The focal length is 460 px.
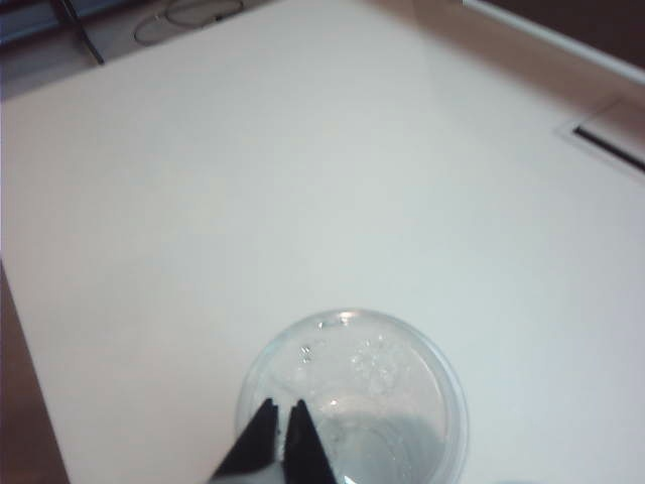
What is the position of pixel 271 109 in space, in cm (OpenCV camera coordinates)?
(-7.3, -16.8, 58.8)

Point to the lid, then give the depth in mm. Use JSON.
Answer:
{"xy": [403, 402], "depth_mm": 189}

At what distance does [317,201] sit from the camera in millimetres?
475

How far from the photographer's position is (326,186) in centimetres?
48.9

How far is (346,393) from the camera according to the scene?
0.20m

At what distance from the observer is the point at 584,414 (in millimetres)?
320

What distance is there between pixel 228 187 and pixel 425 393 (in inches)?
14.37

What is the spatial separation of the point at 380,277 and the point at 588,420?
0.18 m

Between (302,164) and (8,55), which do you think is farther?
(8,55)

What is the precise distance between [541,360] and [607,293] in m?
0.09

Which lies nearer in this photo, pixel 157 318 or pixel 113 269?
pixel 157 318

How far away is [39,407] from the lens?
1.165ft

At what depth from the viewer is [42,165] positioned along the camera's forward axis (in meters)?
0.55

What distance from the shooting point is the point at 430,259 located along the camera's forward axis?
1.364 feet

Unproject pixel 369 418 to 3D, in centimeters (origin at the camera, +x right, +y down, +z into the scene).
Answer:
(1.7, 7.4, 19.1)

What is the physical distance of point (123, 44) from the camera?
2.10 m

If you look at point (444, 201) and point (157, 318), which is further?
point (444, 201)

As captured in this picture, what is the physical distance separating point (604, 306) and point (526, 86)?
321 millimetres
